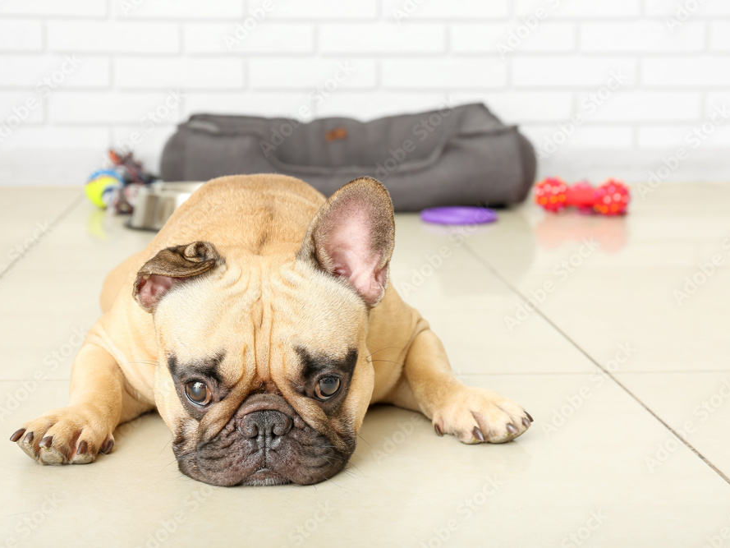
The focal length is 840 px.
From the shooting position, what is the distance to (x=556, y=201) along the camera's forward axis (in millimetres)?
5535

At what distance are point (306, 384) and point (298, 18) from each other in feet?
16.3

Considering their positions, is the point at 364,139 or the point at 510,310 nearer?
the point at 510,310

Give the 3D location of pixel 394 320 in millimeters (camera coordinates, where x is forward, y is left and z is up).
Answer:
(2351, -83, -129)

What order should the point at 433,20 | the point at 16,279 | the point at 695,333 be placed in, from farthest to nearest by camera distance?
the point at 433,20 → the point at 16,279 → the point at 695,333

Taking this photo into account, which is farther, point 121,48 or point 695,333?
point 121,48

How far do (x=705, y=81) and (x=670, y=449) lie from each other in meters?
5.27

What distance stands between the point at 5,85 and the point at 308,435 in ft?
17.3

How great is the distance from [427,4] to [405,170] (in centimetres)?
169

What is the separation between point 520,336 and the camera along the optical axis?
119 inches

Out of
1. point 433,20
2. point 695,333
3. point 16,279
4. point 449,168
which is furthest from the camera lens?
point 433,20

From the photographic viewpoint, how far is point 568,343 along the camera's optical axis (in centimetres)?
296

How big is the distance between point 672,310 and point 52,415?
7.84 feet

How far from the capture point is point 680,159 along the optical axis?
22.0 ft

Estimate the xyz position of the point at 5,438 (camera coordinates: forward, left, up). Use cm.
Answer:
(211, 91, -42)

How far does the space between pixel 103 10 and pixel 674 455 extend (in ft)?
17.6

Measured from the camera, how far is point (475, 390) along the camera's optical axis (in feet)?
7.29

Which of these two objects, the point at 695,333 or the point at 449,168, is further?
the point at 449,168

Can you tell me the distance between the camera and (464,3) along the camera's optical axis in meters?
6.32

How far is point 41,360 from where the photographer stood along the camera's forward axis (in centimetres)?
270

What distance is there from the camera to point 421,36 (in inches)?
249

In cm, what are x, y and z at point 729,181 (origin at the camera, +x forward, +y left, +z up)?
(673, -291, 74)

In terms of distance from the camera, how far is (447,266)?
13.4ft
